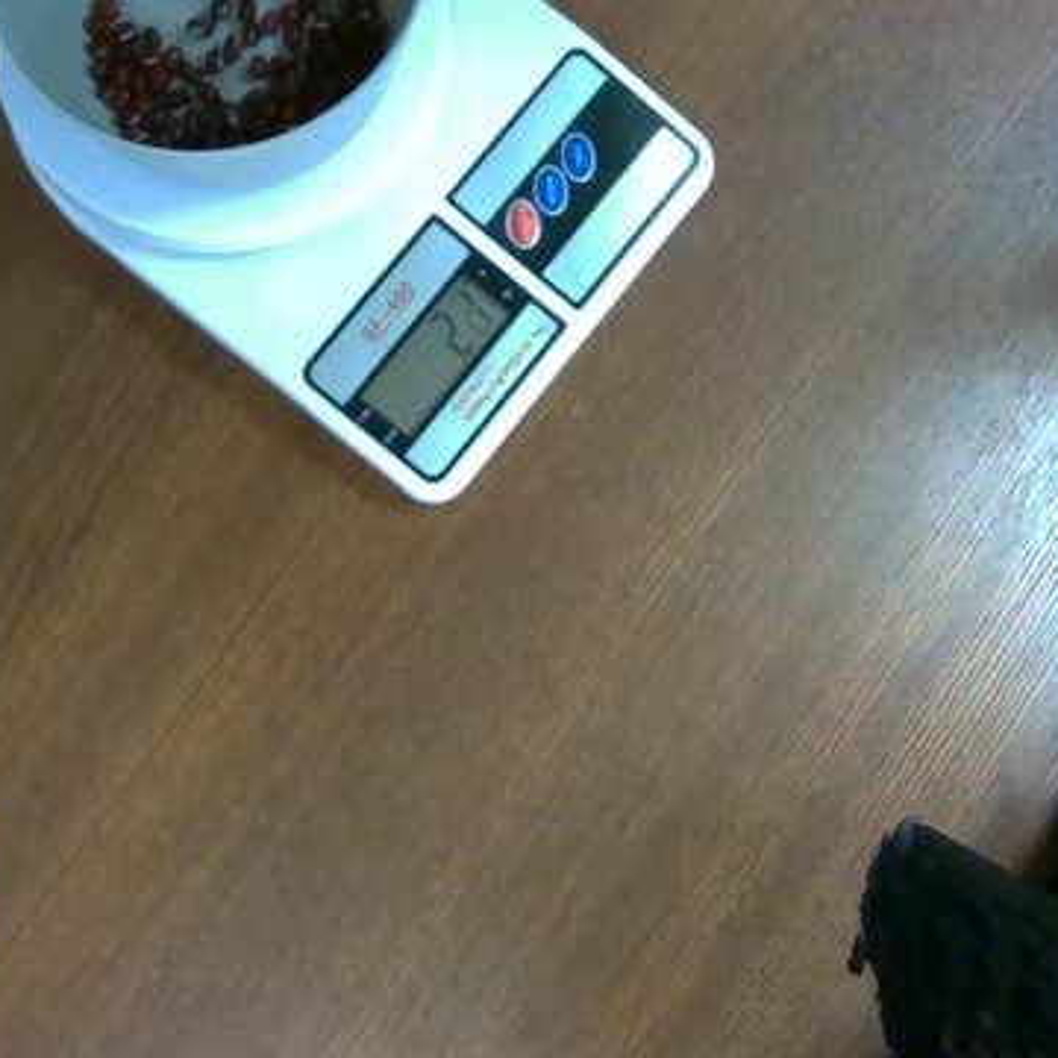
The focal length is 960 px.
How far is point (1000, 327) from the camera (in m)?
0.323
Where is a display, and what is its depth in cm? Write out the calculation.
Location: (465, 321)
Edges: (386, 416), (487, 294)
Size in pixels = sqrt((487 - 386)^2 + (416 - 294)^2) = 158 px
Physical size: about 5.1 cm
Distance = focal length * physical size / size in pixels = 960 * 5.1 / 158 = 31.0 cm
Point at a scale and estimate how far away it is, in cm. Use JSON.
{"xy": [407, 277], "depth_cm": 30.2}
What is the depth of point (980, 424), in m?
0.319
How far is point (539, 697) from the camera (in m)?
0.310
